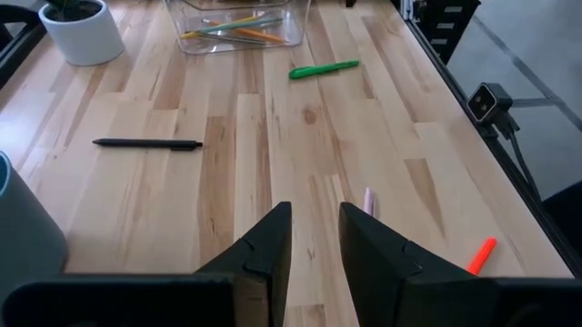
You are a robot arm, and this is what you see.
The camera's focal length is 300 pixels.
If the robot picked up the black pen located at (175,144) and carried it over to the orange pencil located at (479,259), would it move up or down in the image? Down
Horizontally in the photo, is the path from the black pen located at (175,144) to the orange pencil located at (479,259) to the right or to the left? Right
